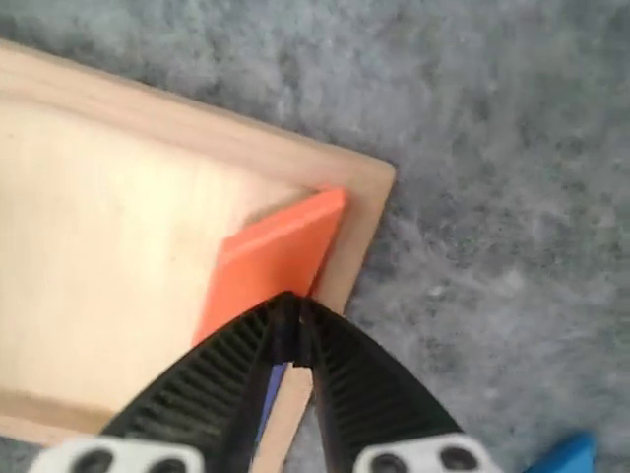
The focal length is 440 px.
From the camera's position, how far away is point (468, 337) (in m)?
0.136

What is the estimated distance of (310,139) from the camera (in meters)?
0.112

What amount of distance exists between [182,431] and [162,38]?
86 mm

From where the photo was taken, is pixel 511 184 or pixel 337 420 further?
pixel 511 184

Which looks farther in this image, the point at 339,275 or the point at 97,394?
the point at 97,394

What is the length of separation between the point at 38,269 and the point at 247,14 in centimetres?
9.3

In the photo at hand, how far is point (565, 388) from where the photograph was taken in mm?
144

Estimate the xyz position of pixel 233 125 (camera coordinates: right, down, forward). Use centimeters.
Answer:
(-2.2, -2.7, 10.6)

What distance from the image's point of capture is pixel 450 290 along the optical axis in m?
0.130

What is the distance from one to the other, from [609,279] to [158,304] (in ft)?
0.431

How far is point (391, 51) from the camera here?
0.344ft

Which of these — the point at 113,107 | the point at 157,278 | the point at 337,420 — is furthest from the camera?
the point at 157,278

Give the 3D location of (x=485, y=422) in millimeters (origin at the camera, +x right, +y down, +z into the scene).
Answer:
(54, 62, 150)

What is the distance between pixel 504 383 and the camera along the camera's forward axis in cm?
14.3

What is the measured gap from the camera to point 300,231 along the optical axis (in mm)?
114

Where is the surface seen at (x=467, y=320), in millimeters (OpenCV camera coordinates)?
(43, 25, 134)

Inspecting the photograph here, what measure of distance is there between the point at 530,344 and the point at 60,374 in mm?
149

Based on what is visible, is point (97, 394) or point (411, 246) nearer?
point (411, 246)

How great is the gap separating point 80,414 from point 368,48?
0.144 meters

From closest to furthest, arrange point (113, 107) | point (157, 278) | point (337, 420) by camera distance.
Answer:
point (337, 420), point (113, 107), point (157, 278)

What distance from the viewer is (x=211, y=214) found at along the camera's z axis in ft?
0.397

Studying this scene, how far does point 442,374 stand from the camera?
142 millimetres

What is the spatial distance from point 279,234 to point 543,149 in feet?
0.232
